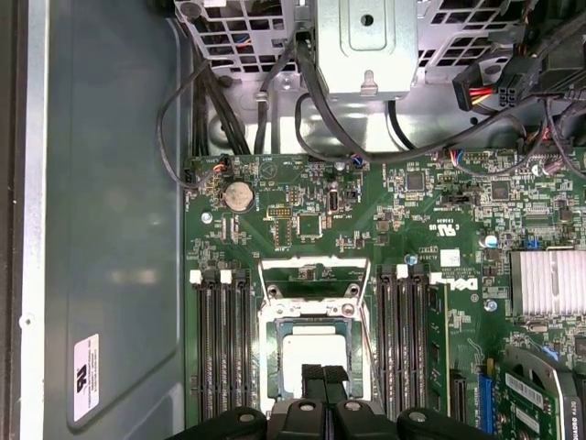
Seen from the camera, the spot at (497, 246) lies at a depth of 247 mm.
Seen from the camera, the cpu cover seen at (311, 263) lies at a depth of 252 mm.
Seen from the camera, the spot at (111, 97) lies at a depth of 167 mm.
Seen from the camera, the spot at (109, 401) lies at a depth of 162 mm.
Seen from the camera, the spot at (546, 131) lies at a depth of 241 mm.
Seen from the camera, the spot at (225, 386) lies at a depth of 249 mm.
